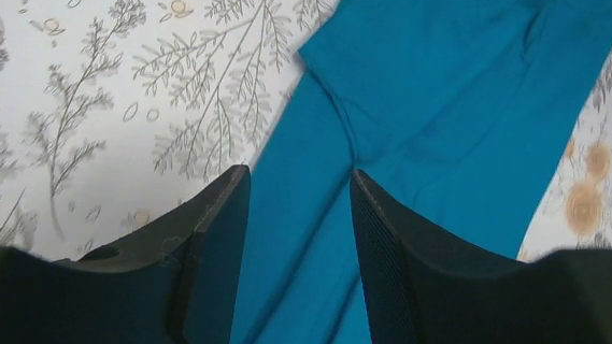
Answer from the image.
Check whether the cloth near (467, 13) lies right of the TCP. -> yep
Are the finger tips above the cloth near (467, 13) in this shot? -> nope
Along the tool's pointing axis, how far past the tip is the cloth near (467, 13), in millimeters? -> 164 mm
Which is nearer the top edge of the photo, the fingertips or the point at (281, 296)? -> the fingertips
